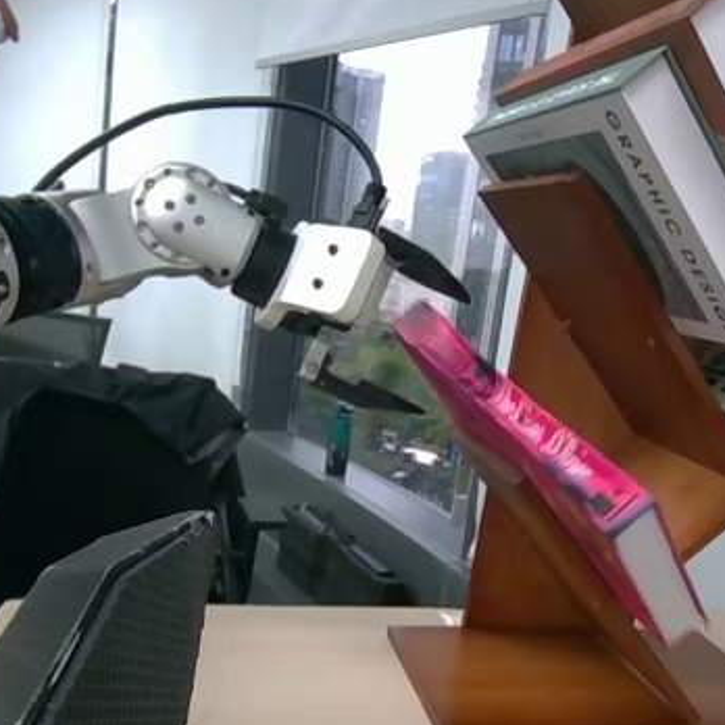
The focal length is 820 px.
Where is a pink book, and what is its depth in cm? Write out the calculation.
Location: (601, 505)
Edge pixels: (403, 316), (703, 617)
Apparent span = √((703 - 403)² + (617 - 316)²) = 425 px
Physical span ≈ 25.4 cm
Distance from the camera = focal length × physical span / apparent span = 820 × 25.4 / 425 = 49.0 cm
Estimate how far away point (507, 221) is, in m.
0.595
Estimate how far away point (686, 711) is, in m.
0.584
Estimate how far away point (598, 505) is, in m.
0.463
